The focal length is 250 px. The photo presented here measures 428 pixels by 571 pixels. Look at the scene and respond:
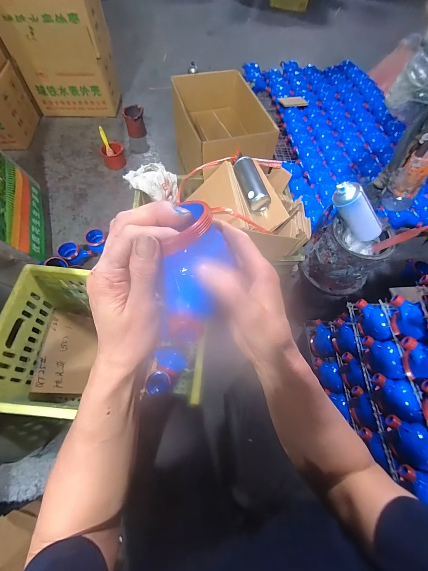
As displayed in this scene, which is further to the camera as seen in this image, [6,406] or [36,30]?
[36,30]

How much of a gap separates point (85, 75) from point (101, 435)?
63.98 inches

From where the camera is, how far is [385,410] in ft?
1.775

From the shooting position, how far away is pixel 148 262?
0.633 feet

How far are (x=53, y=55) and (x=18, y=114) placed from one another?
31.2 cm

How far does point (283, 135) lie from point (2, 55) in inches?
50.68

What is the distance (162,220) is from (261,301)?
10.9 centimetres

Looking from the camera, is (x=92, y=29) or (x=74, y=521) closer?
(x=74, y=521)

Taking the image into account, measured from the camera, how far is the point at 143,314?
0.665 ft

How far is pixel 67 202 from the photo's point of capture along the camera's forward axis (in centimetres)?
114.0

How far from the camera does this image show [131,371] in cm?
22.6

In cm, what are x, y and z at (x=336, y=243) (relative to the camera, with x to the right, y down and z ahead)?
(30.8, -10.6, 64.2)

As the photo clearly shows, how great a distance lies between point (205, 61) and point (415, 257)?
1816 mm

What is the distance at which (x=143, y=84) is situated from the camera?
1625 millimetres

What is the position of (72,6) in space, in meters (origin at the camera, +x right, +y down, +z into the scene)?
(-0.570, -1.122, 1.023)

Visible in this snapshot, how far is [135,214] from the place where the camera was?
0.201m

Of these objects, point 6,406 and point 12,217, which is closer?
point 6,406

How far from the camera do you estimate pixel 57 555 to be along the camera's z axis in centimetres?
22.7

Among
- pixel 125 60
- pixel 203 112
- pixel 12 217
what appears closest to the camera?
pixel 12 217

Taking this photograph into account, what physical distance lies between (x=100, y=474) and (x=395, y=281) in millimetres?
1245

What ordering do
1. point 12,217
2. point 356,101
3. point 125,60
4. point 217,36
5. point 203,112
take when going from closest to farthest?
point 12,217
point 203,112
point 356,101
point 125,60
point 217,36

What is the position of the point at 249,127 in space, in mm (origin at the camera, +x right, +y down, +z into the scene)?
(149, -672, 1082)

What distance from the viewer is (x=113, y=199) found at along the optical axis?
1130mm
